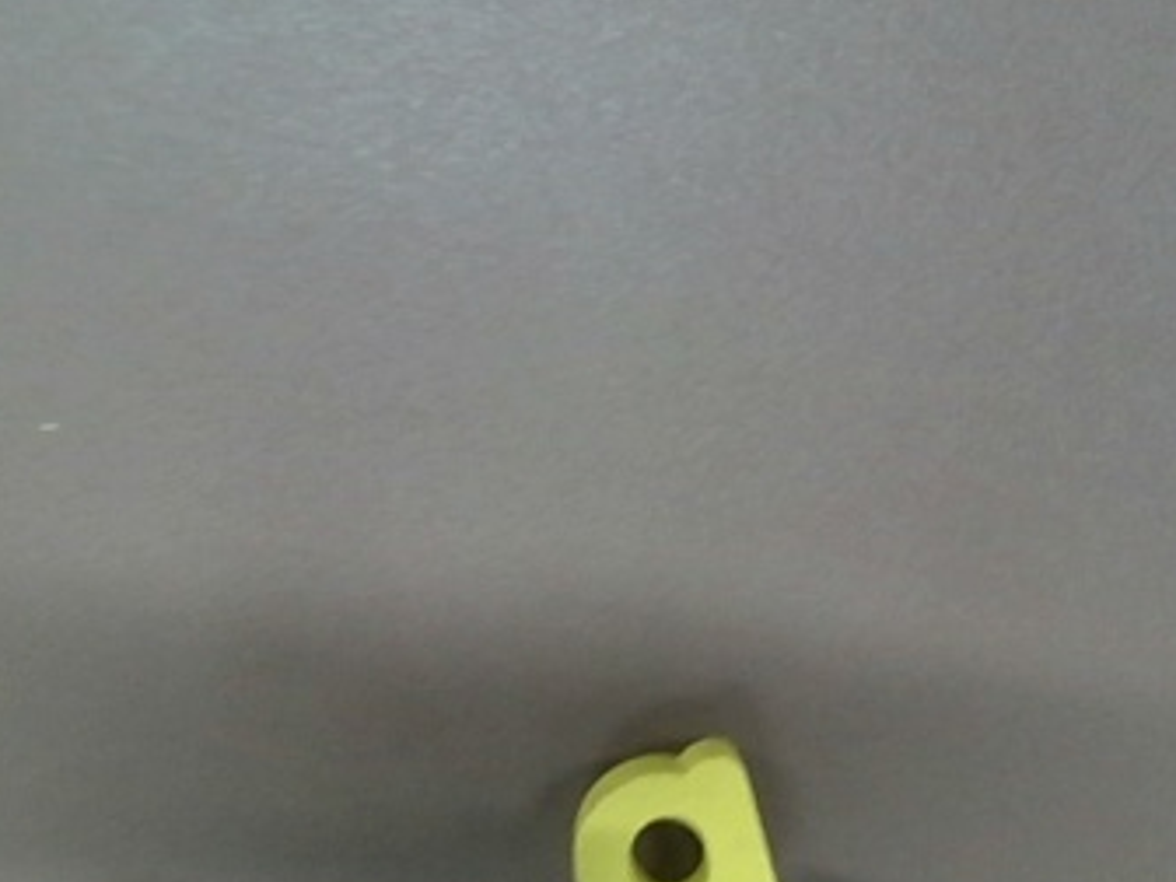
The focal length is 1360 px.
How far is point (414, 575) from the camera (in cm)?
17.9
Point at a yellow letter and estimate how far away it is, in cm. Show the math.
Location: (698, 789)
Edges: (574, 880), (762, 826)
Span in the image = sqrt((762 - 574)^2 + (880 - 826)^2) = 196 px
Real span: about 2.6 cm
Distance = focal length * real span / span in the image = 1360 * 2.6 / 196 = 18.0 cm
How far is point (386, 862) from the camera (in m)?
0.181
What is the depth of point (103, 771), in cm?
17.7
